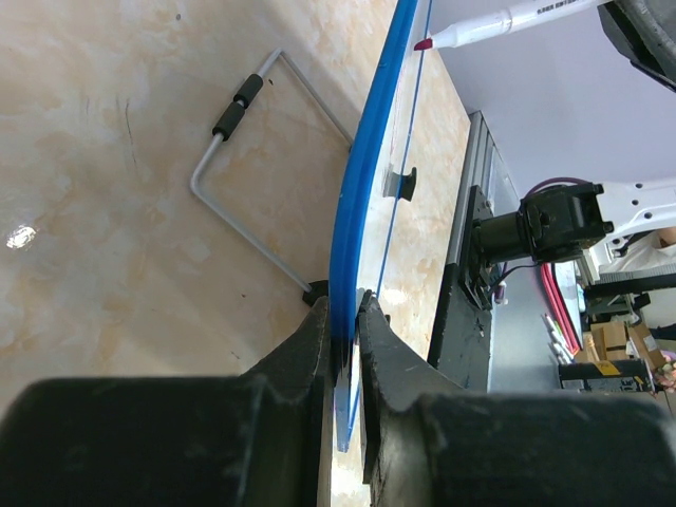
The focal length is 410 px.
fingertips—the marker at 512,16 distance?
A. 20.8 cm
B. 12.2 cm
B
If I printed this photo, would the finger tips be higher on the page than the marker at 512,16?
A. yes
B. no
B
